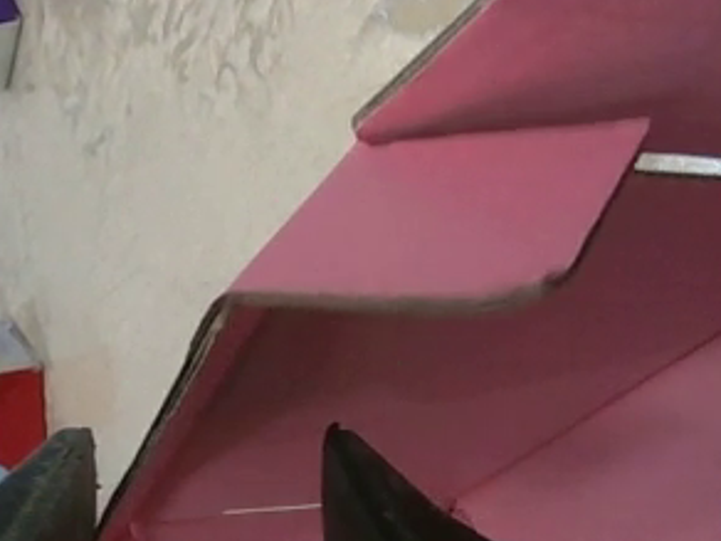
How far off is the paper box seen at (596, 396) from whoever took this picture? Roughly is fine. I'd say 0.17 m.
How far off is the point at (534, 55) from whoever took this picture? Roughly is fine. I'd say 0.09 m.
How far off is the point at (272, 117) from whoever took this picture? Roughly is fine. I'd say 0.25 m.
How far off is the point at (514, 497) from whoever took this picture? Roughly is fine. I'd say 0.20 m.
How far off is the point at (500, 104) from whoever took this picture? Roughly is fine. I'd say 0.10 m.
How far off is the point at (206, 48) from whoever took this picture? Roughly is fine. I'd say 0.27 m.
